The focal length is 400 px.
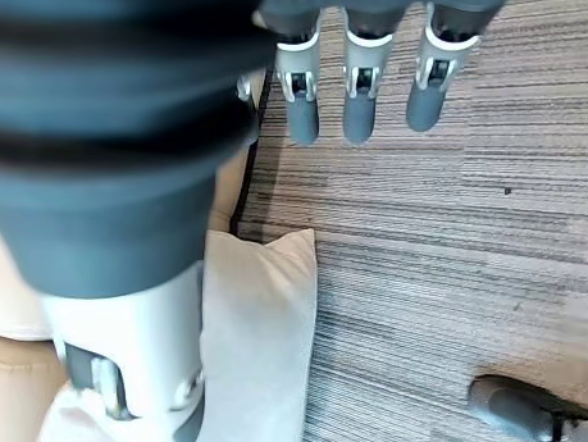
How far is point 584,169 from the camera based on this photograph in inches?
21.75

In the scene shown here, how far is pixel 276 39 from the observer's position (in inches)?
2.57

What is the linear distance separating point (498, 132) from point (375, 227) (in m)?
0.227

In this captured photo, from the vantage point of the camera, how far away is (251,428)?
0.537 meters

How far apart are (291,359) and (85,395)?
531mm

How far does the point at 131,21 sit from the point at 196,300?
60 millimetres

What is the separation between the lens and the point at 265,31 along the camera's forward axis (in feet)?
0.200

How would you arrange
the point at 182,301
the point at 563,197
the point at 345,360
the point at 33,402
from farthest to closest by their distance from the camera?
the point at 345,360
the point at 563,197
the point at 33,402
the point at 182,301

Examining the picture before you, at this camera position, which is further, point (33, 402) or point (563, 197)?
point (563, 197)

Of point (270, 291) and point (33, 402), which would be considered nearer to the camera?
point (33, 402)

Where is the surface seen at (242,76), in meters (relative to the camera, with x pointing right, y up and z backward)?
(-0.008, 0.023, -0.064)

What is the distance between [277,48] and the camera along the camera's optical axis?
0.225 ft

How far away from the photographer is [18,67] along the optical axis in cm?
4.1

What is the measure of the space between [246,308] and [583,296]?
1.426ft

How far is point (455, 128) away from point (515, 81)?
103 mm

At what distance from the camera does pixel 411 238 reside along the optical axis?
0.637 m

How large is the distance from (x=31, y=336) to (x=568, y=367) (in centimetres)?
65.8

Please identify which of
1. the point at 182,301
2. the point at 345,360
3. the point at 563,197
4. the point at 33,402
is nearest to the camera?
the point at 182,301

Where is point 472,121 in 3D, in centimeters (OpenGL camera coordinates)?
(27.2, 15.3, -62.6)

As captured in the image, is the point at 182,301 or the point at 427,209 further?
the point at 427,209

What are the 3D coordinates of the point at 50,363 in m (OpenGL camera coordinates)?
(-0.286, -0.167, -0.466)

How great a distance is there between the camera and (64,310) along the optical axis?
72mm

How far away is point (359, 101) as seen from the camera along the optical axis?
170 mm
